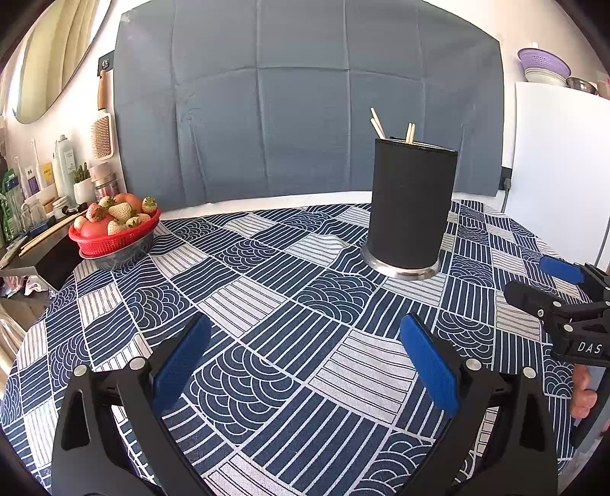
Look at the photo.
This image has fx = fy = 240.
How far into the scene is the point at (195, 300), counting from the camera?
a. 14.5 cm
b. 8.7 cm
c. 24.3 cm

c.

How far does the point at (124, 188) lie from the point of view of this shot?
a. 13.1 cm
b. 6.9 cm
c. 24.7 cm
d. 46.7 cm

d.

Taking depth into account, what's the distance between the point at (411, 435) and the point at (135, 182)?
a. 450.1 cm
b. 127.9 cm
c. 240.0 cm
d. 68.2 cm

d.

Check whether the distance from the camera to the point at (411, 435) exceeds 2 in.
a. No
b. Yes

b.

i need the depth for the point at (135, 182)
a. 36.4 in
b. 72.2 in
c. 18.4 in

c.

